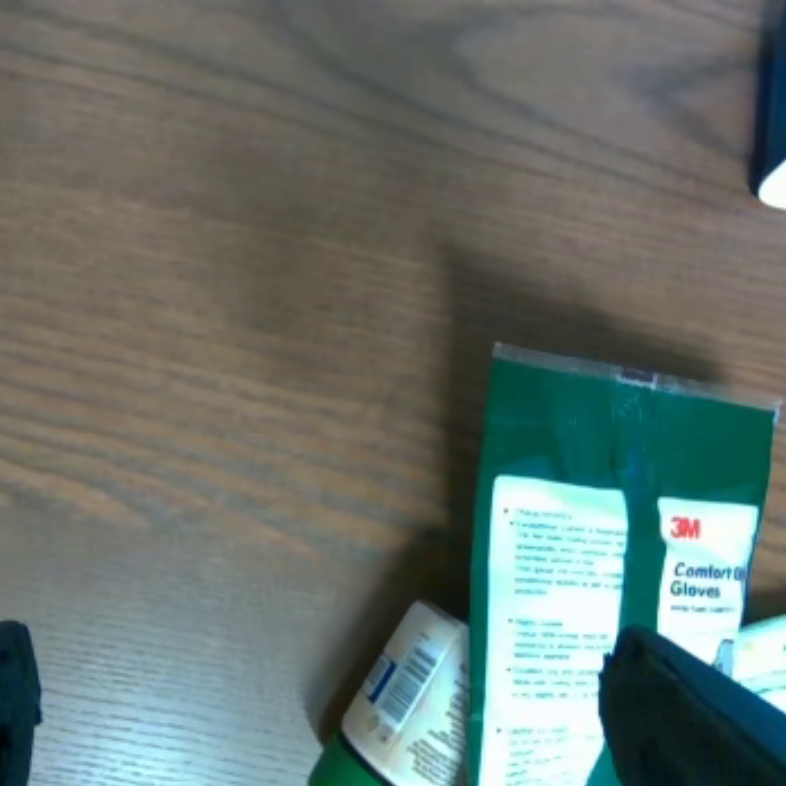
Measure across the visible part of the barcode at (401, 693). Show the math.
Real size ≈ 2.6 cm
Edges: (387, 716), (428, 654)
Size in pixels = √((428 - 387)² + (716 - 654)²) = 74 px
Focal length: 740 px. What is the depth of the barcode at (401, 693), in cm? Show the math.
Distance from the camera = focal length · real size / size in pixels = 740 · 2.6 / 74 = 26.0 cm
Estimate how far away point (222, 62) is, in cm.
34.5
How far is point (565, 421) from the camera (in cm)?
25.3
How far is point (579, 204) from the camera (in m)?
0.35
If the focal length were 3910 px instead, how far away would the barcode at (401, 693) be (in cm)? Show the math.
Distance from the camera = focal length · real size / size in pixels = 3910 · 2.6 / 74 = 137.4 cm
